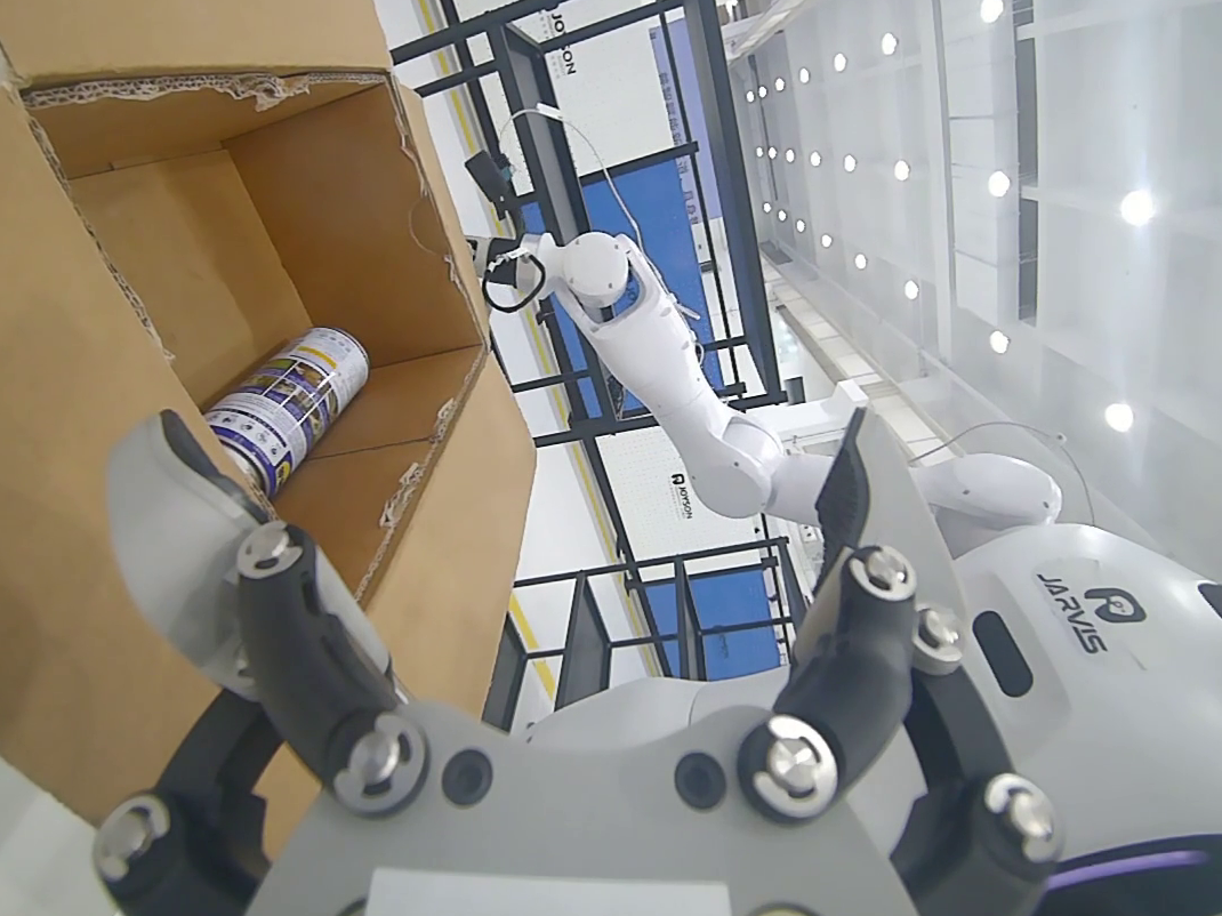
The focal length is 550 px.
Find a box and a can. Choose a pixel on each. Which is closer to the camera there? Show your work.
Box: at (200, 167), depth: about 39.8 cm
Can: at (281, 409), depth: about 35.6 cm
Comparison: 35.6 < 39.8
Answer: can
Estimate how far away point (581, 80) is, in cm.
283.2
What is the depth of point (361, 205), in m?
0.446
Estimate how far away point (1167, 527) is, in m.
3.715
